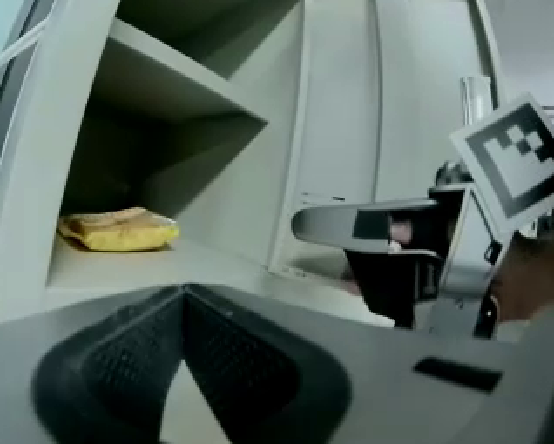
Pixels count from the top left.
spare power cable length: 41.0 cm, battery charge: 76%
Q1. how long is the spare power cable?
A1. The spare power cable is 41.0 cm long.

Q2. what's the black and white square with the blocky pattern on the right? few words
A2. a fiducial marker tag

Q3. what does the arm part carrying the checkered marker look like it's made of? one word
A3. Metal

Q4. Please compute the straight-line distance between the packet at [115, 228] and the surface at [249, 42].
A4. 37.3 centimeters

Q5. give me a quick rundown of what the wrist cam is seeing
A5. The camera looks over a dark gripper at a pale shelving unit with a small yellow and brown packet sitting on a shelf at the left. On the right there's another gripper or mechanical arm with a black and white square marker on it. Pale upright panels fill the background.

